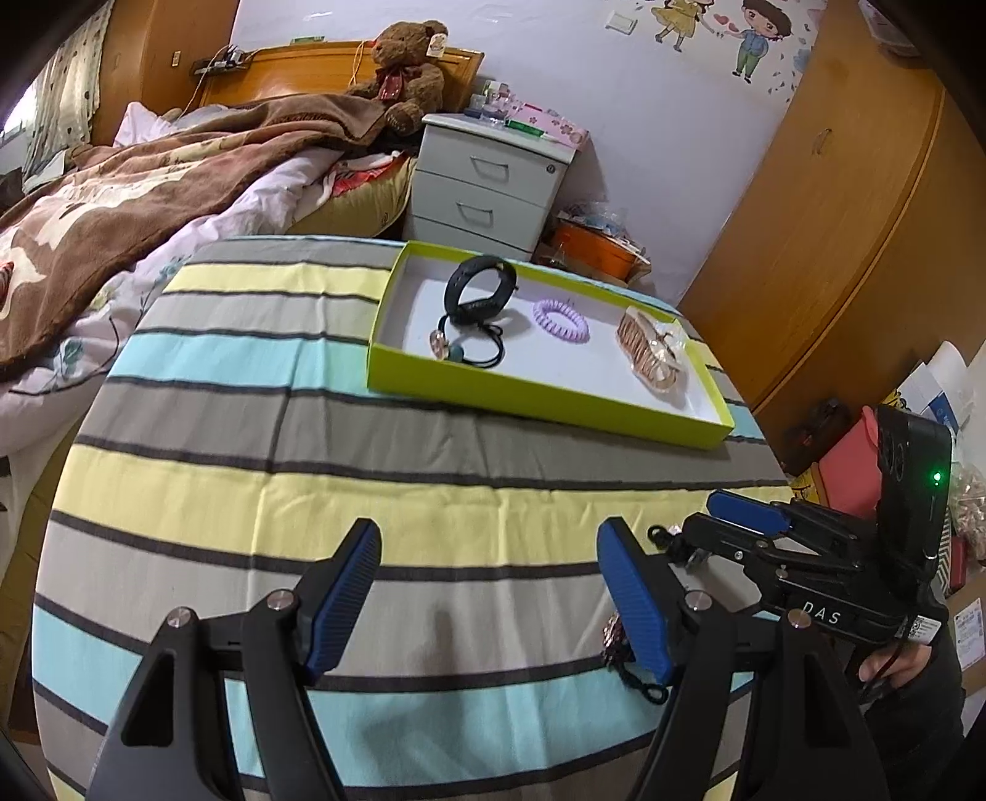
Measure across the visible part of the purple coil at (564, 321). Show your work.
True span ≈ 5.4 cm
Edges: (533, 306), (588, 333)
Apparent span = √((588 - 533)² + (333 - 306)²) = 61 px
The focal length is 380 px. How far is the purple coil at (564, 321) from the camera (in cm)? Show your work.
Depth = focal length · true span / apparent span = 380 · 5.4 / 61 = 33.6 cm
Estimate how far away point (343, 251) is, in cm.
31.3
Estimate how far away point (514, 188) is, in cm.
84.1
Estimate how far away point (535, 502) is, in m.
0.205
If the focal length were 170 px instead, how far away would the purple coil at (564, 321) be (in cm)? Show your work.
Depth = focal length · true span / apparent span = 170 · 5.4 / 61 = 15.0 cm
